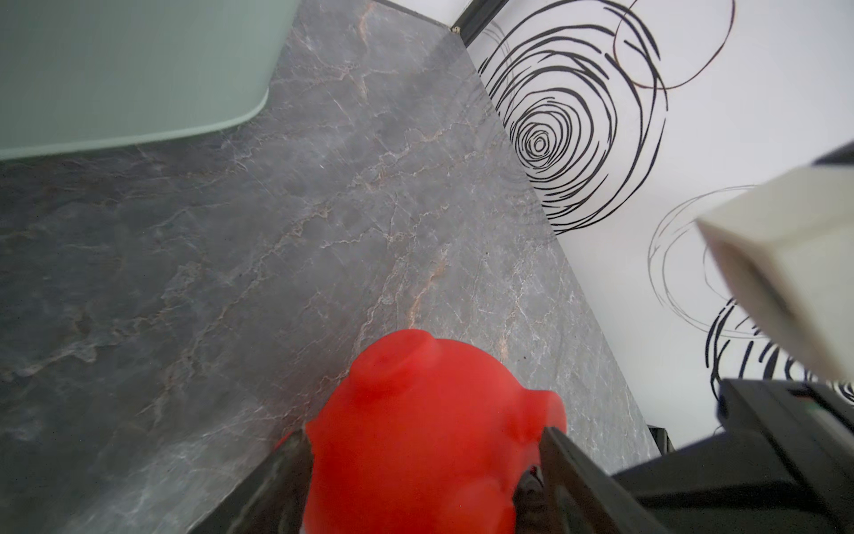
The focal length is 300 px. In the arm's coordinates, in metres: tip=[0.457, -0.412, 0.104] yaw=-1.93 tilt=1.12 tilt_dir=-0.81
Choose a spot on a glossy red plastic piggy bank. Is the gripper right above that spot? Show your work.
Glossy red plastic piggy bank: pixel (425, 430)
Spot straight below the gripper: (423, 439)
Gap right in the picture ≈ 0.002 m
Gap up in the picture ≈ 0.003 m
Picture right, in the arm's axes = (cos(yaw), sin(yaw)) = (cos(-1.93), sin(-1.93)) = (-0.352, -0.936)
Picture up, in the arm's axes = (-sin(yaw), cos(yaw)) = (0.936, -0.352)
Move = gap right · picture right + gap up · picture up = 0.002 · (-0.352, -0.936) + 0.003 · (0.936, -0.352) = (0.002, -0.003) m
New position = tip + move = (0.457, -0.412) + (0.002, -0.003) = (0.459, -0.415) m
Distance to move = √(0.002² + (-0.003)²) = 0.004 m
Lined up (within 0.02 m)? 0.004 < 0.02, so yes
